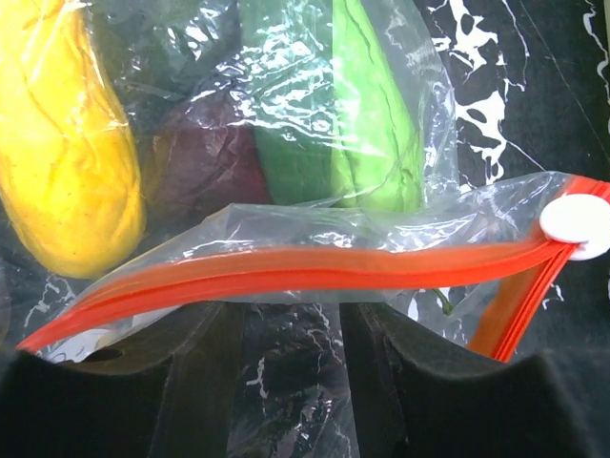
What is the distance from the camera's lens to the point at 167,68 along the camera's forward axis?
0.480ft

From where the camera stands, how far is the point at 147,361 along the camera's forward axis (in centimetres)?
6.9

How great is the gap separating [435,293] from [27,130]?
158 millimetres

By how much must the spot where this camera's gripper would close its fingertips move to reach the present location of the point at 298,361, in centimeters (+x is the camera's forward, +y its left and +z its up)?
(1.9, -0.3, -3.5)

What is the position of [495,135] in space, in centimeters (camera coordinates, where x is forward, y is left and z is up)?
(18.4, -8.5, 4.2)

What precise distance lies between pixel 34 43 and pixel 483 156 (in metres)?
0.173

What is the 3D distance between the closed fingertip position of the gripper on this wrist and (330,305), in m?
0.030

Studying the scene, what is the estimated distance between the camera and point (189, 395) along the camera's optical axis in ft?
0.249

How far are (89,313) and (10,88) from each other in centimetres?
7.5

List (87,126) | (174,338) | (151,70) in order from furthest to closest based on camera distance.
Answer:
(151,70)
(87,126)
(174,338)

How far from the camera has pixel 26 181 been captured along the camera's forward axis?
0.385ft

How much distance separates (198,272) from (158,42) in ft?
0.326

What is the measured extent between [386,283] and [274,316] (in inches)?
3.45

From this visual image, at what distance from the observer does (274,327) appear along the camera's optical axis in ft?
0.552

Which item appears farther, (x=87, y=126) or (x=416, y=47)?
(x=416, y=47)

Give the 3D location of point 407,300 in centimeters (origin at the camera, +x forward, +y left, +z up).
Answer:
(17.4, -4.3, -3.0)

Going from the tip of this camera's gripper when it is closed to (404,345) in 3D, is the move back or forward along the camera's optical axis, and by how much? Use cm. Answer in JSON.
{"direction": "back", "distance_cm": 6.8}

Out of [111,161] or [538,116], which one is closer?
[111,161]

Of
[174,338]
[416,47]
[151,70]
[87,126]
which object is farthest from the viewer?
[416,47]

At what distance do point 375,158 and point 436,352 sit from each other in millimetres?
72

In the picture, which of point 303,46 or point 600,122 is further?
point 600,122

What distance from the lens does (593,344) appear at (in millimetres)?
180

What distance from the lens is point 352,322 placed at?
0.382 ft

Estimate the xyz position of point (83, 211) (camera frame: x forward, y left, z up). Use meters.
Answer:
(0.121, 0.066, 0.005)

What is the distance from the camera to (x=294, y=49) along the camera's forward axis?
0.131 meters

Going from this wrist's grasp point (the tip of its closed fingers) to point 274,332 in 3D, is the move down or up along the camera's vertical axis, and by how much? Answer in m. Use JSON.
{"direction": "down", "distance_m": 0.023}

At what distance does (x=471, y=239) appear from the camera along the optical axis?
106 millimetres
